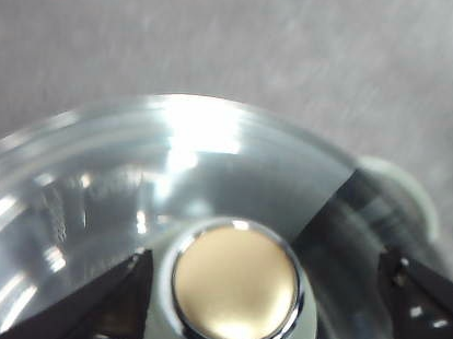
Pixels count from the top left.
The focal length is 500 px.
Which direction along the image's vertical axis must the gripper shift to point at the knob?
down

how much left or right till im lined up with the knob
(in cm) Roughly is fine.
left: 1cm

how far ahead along the gripper direction is the knob
(in cm) Roughly is fine.
2cm

